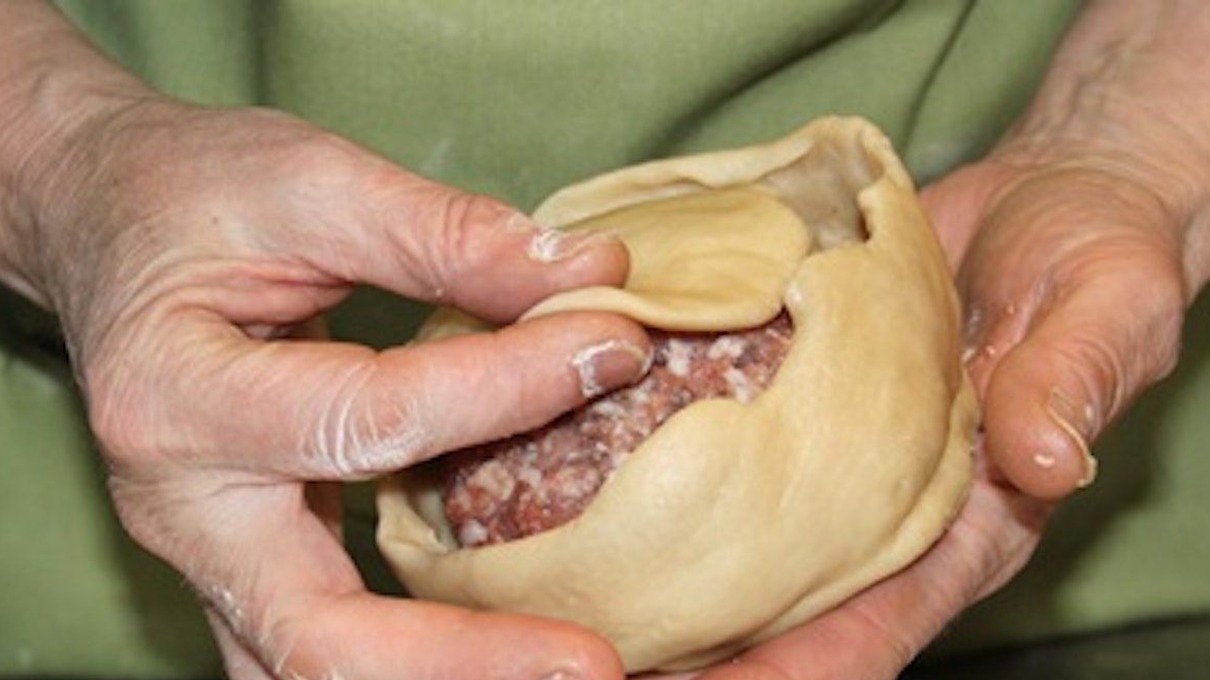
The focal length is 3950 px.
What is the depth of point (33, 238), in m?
0.70
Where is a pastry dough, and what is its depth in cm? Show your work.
Location: (766, 456)
Endpoints: (583, 621), (909, 180)
Size in pixels = sqrt((909 - 583)**2 + (621 - 180)**2) = 548 px
True size ~ 9.2 cm
Distance from the camera = focal length * true size / size in pixels = 3950 * 9.2 / 548 = 66.3 cm
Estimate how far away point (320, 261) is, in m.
0.64
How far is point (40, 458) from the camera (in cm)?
83.1
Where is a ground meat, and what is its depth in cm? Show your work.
Location: (598, 435)
Endpoints: (449, 522), (789, 323)
Size in pixels = sqrt((789 - 449)**2 + (522 - 323)**2) = 394 px
True size ~ 6.6 cm
Distance from the camera = focal length * true size / size in pixels = 3950 * 6.6 / 394 = 66.2 cm
